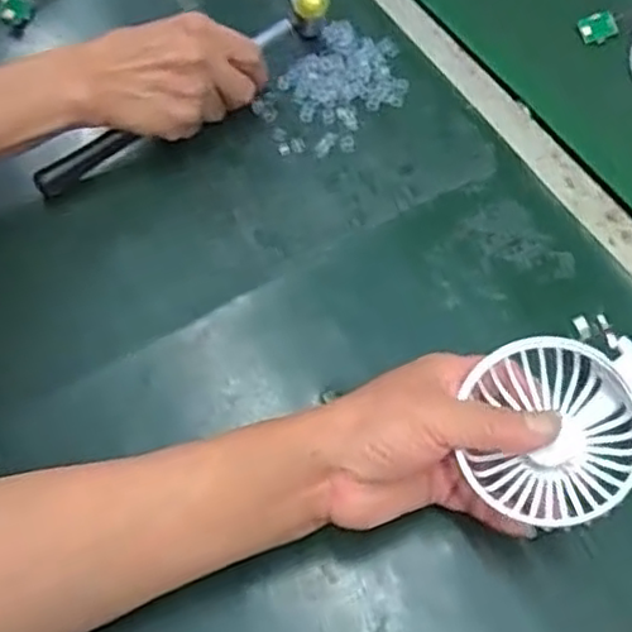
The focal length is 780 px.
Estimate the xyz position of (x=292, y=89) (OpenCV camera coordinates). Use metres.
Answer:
(-0.018, -0.172, 0.580)

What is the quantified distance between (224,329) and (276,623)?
0.172 meters

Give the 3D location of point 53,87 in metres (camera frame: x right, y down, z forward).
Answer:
(-0.163, -0.143, 0.491)

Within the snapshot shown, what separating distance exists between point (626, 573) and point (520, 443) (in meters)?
0.109

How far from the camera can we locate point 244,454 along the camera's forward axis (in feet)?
1.267

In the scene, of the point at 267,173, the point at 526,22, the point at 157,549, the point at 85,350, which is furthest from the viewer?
the point at 526,22

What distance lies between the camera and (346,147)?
55.5 cm

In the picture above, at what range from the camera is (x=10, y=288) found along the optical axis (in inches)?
20.54

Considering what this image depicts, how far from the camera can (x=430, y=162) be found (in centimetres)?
54.6

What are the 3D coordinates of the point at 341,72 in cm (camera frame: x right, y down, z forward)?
(1.9, -18.6, 58.2)

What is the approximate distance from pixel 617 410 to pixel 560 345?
43mm

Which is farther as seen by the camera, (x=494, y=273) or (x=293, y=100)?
(x=293, y=100)

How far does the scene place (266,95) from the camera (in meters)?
0.579

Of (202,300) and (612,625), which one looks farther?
(202,300)

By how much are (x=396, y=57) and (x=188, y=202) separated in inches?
7.91

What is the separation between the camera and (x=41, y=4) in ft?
2.075

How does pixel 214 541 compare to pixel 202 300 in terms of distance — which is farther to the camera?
pixel 202 300

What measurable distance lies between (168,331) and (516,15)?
0.527 metres

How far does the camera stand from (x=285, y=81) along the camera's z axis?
0.580 m

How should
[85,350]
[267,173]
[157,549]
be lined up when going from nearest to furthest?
[157,549], [85,350], [267,173]

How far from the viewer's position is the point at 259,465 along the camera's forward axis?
382 millimetres

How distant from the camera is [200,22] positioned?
49.6 centimetres

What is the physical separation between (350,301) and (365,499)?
0.152m
